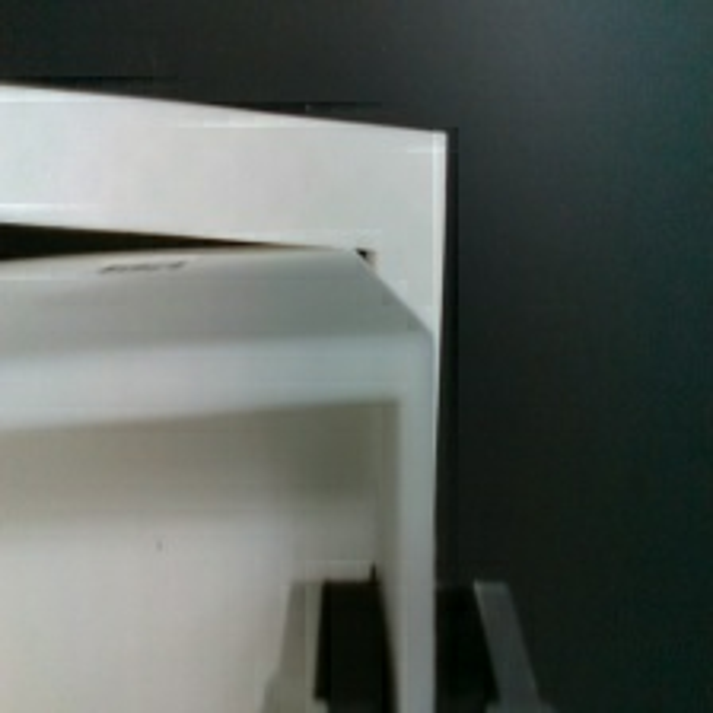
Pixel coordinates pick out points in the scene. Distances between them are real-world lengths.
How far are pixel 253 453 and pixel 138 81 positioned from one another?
0.305ft

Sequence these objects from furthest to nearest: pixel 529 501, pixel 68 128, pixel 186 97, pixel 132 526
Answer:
pixel 529 501, pixel 186 97, pixel 68 128, pixel 132 526

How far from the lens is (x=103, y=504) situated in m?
0.11

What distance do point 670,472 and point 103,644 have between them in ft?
0.64

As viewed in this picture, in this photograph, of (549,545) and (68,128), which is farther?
(549,545)

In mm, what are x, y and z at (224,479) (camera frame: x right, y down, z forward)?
(-30, 16, 110)

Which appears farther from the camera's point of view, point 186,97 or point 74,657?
point 186,97

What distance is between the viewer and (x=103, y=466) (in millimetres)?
109

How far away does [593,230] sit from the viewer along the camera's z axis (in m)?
0.18

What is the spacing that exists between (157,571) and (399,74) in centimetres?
11.6

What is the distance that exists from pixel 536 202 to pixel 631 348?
0.163ft

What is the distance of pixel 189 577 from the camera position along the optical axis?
111 mm

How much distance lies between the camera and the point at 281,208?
0.14 metres

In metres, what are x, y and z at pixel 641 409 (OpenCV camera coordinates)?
(0.106, 0.012, 0.192)

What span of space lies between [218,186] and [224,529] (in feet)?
0.19

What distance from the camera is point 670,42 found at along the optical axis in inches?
7.14

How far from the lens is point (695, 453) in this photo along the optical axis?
19.6 centimetres

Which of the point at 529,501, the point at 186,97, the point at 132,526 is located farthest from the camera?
the point at 529,501

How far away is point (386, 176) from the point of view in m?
0.14

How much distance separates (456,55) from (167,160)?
0.317ft

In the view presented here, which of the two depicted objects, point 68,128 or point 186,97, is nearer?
point 68,128

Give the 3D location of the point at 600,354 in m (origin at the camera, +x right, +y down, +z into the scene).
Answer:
(0.089, 0.001, 0.188)

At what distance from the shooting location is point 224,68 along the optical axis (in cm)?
16.5
